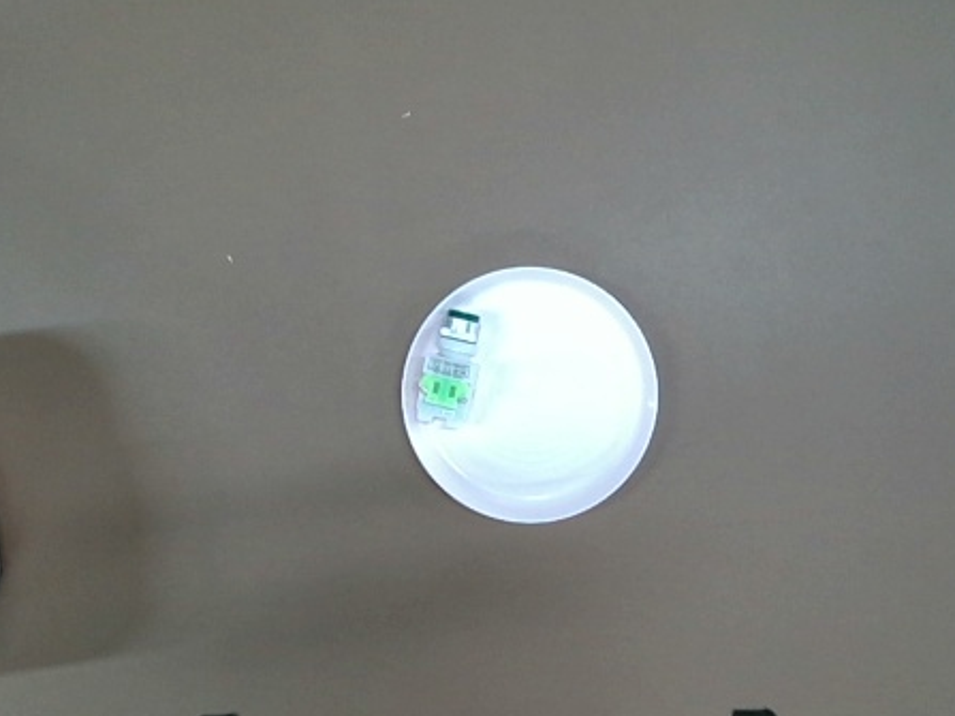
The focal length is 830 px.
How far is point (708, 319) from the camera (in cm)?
60.0
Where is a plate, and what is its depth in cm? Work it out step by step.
Location: (554, 434)
Edge pixels: (402, 395), (656, 395)
Span in pixels = 656 − 402 = 254 px
Physical span ≈ 18.3 cm
Depth = focal length × physical span / span in pixels = 830 × 18.3 / 254 = 59.8 cm
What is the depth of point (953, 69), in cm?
57.9
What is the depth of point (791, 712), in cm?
62.8
